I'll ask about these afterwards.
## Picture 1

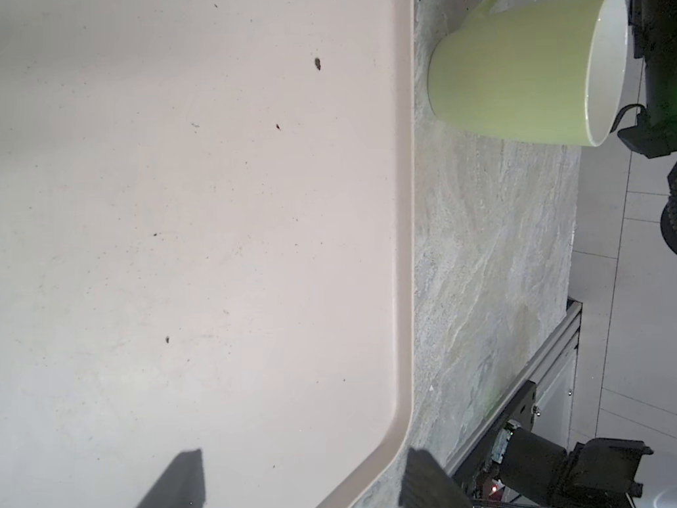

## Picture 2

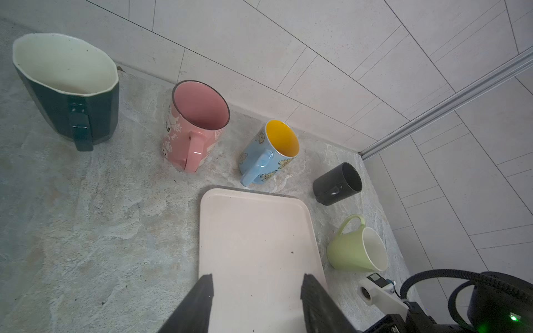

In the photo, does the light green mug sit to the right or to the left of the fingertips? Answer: right
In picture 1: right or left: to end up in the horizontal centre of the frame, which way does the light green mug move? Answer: left
